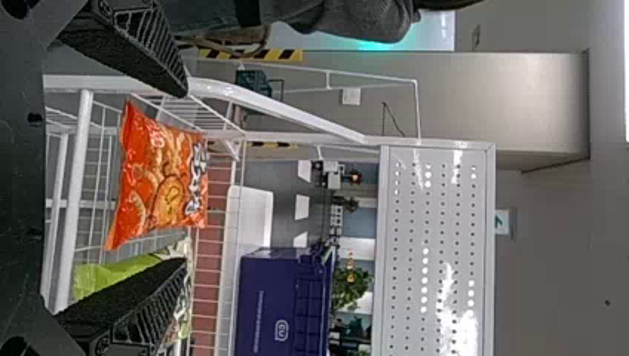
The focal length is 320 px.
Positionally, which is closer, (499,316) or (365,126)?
(365,126)

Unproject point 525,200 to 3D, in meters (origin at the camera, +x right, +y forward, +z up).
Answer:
(1.807, 2.727, -0.208)

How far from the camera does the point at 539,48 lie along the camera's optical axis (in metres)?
2.671

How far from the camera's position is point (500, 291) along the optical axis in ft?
10.101

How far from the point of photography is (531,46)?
9.144 feet

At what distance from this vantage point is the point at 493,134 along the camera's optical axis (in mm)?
2121

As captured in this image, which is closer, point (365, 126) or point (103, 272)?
point (103, 272)

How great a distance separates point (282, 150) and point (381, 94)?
87.9 centimetres

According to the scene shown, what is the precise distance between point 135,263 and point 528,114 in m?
2.420

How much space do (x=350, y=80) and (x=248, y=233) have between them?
143.5 cm

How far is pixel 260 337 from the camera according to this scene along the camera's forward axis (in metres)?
1.169

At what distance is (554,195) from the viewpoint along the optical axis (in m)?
2.365

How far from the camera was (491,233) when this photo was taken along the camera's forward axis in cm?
51.6

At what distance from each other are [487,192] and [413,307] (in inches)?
8.88

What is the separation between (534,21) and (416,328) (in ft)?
10.702

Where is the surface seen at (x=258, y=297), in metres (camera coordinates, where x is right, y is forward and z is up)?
(-0.207, 1.188, -0.448)

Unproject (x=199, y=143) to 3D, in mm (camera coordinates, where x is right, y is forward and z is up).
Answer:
(-181, 504, 53)

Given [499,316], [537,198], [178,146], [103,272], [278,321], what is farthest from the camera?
[499,316]

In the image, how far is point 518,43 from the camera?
2982 mm

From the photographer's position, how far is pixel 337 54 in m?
2.354

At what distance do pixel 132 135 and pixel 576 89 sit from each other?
2.636 meters

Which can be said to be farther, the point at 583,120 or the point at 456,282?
the point at 583,120

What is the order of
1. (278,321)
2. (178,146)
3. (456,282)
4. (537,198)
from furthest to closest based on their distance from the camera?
(537,198) > (278,321) > (456,282) > (178,146)
